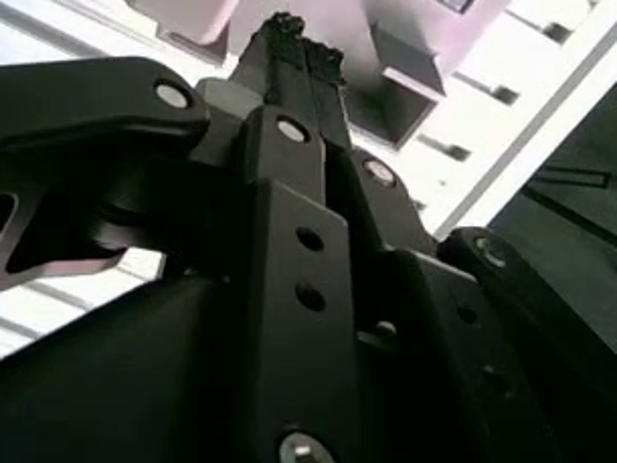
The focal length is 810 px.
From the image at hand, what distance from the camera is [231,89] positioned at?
5.29 inches

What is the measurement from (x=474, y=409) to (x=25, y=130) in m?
0.056

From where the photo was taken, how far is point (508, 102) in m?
0.416

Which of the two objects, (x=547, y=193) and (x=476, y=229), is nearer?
(x=476, y=229)

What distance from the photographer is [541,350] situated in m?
0.109

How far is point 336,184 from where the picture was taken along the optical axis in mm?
124

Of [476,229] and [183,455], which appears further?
[476,229]

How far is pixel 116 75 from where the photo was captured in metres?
0.108

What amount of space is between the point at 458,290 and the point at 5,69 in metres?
0.062

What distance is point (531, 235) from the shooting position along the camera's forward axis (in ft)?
5.106

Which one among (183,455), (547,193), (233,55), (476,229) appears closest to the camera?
(183,455)

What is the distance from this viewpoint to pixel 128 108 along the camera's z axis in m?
0.103

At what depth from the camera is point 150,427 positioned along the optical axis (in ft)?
0.228

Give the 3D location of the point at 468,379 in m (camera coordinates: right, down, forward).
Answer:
(0.016, 0.015, 0.086)

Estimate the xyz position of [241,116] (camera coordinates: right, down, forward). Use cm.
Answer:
(-1.1, -1.9, 12.7)

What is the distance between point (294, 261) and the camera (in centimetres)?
8.9

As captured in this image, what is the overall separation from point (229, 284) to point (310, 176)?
2.6 centimetres

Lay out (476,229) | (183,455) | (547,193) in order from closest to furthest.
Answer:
(183,455)
(476,229)
(547,193)

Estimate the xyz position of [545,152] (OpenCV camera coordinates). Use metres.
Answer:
(0.123, -0.042, 0.433)

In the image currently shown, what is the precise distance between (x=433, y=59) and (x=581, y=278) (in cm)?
134.0

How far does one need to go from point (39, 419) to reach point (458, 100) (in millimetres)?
369

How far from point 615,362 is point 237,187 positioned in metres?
0.055

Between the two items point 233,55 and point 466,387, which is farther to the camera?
point 233,55
